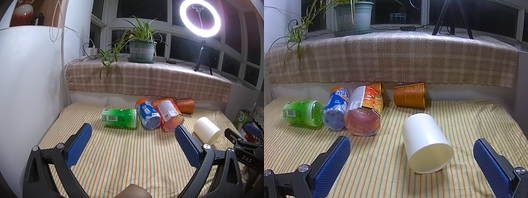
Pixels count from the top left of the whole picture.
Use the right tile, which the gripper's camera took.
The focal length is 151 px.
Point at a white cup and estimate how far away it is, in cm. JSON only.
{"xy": [426, 143], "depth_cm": 21.3}
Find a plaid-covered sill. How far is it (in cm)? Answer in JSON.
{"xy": [390, 56], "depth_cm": 39.8}
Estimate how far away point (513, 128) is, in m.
0.330
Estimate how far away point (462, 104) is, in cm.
43.3
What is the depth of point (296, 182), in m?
0.048
